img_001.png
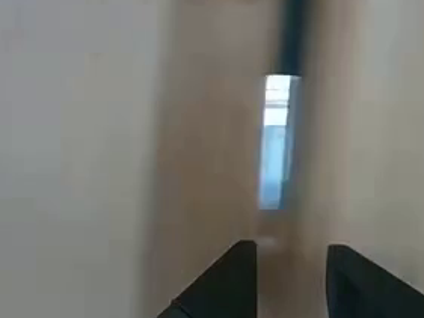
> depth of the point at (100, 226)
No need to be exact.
109mm
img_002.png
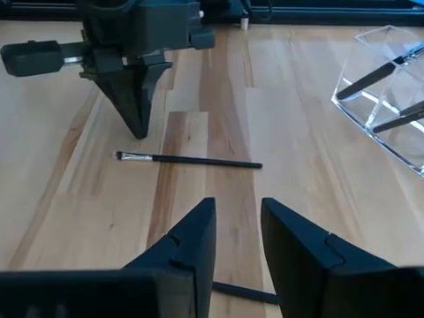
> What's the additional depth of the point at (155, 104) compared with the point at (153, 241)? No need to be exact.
108mm
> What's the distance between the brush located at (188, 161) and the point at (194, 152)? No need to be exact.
14mm
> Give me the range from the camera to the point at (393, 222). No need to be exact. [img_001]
113mm
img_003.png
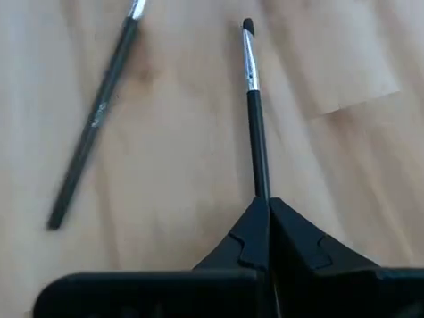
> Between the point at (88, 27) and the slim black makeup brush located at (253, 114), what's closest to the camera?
the slim black makeup brush located at (253, 114)
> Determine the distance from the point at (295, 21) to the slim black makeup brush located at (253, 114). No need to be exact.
49mm
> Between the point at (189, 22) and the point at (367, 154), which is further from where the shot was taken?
the point at (189, 22)
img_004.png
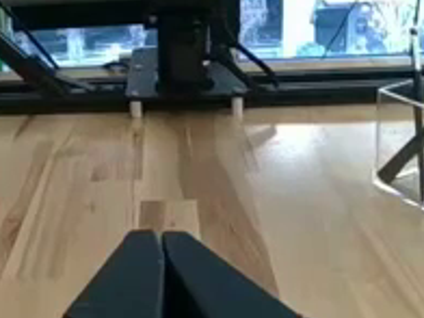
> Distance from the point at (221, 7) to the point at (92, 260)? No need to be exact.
358mm
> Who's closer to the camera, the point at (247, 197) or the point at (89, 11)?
the point at (247, 197)
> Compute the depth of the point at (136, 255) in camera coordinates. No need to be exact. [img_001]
109mm
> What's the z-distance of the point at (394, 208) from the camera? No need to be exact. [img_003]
99mm
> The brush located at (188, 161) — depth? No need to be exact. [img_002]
274mm
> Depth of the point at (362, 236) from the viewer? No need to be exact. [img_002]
226mm
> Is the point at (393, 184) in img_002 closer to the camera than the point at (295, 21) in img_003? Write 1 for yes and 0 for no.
0
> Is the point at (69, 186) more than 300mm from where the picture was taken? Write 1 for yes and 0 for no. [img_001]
0
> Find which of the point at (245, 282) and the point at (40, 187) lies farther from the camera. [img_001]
the point at (40, 187)
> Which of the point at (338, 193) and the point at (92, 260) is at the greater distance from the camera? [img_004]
the point at (338, 193)
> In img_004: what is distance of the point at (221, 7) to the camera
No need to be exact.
731mm
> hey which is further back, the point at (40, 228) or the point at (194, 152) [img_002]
the point at (194, 152)
